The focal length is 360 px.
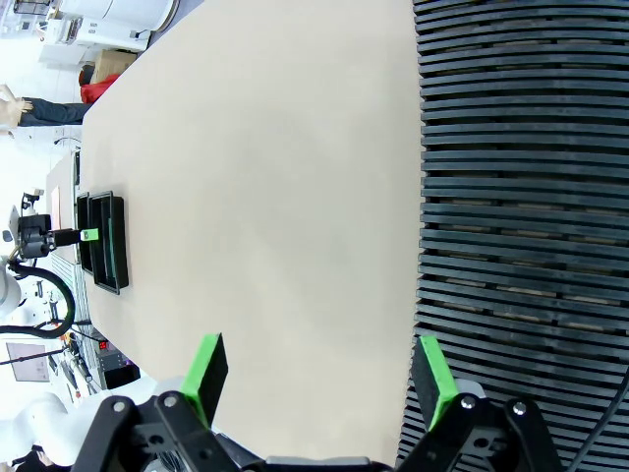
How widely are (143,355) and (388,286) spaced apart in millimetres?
529

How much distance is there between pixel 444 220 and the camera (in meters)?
0.20

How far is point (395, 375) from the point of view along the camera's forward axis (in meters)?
0.25

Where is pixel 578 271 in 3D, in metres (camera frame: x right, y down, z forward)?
(0.144, 0.014, 0.153)

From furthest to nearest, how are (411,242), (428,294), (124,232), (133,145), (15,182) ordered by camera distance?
(15,182), (124,232), (133,145), (411,242), (428,294)

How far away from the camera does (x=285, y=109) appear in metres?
0.30

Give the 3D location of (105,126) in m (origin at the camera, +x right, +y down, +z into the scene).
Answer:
(-0.457, -0.261, 0.645)

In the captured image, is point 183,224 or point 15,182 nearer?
point 183,224

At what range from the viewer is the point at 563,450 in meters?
0.15

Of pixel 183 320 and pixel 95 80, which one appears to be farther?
pixel 95 80

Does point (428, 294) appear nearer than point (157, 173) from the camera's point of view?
Yes

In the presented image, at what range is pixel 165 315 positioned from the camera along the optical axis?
0.50 m

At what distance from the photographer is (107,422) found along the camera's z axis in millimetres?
78

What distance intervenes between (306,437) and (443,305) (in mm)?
217

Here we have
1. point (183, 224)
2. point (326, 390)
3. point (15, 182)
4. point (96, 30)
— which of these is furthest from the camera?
point (15, 182)

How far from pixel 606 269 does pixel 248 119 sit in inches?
12.88

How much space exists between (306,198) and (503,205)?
0.537ft

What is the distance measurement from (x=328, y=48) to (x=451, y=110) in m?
0.14

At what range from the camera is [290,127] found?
29.9 cm

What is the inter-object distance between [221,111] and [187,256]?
0.19 metres

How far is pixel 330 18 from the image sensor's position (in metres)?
0.26

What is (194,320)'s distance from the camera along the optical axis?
0.44 metres

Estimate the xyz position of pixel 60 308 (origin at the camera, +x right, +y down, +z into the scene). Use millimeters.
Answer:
(-1387, 341, 1547)
